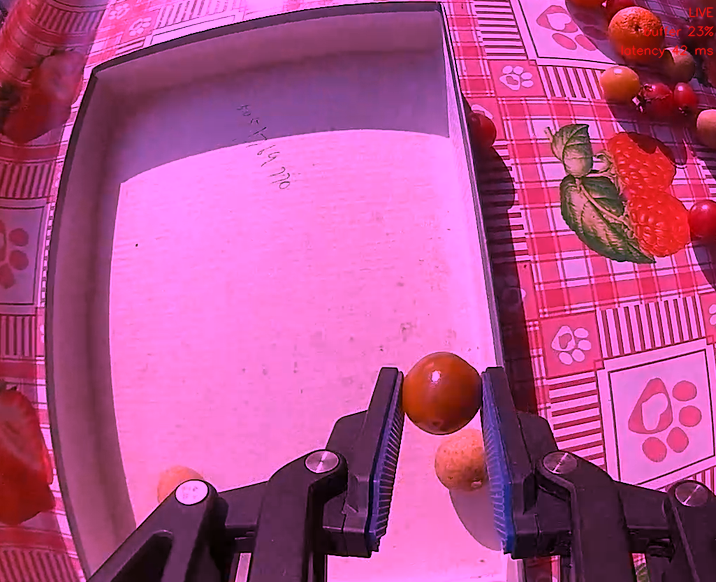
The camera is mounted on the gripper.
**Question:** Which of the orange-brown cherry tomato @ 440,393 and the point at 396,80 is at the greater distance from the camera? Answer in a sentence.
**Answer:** Out of the orange-brown cherry tomato @ 440,393 and the point at 396,80, the one further from the camera is the point at 396,80.

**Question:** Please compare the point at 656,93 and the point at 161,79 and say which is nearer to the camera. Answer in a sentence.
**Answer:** Looking at the point at 656,93 and the point at 161,79, what sits nearer the lens is the point at 656,93.

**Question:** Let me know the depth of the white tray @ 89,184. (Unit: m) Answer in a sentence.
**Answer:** The white tray @ 89,184 sits 0.202 metres from the camera.

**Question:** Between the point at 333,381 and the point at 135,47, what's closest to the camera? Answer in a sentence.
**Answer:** Of the point at 333,381 and the point at 135,47, nearest the camera position is the point at 333,381.

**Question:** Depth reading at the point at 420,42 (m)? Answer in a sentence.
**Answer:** The camera is separated from the point at 420,42 by 0.197 metres.

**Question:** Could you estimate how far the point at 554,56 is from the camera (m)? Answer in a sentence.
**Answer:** From the viewpoint of this photo, the point at 554,56 is 0.205 metres away.

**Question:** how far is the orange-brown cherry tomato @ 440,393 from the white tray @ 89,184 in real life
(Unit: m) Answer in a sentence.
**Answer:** The vector from the white tray @ 89,184 to the orange-brown cherry tomato @ 440,393 has a length of 0.213 metres.

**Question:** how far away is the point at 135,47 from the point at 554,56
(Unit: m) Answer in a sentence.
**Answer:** A string stretched from the point at 554,56 to the point at 135,47 would measure 0.275 metres.

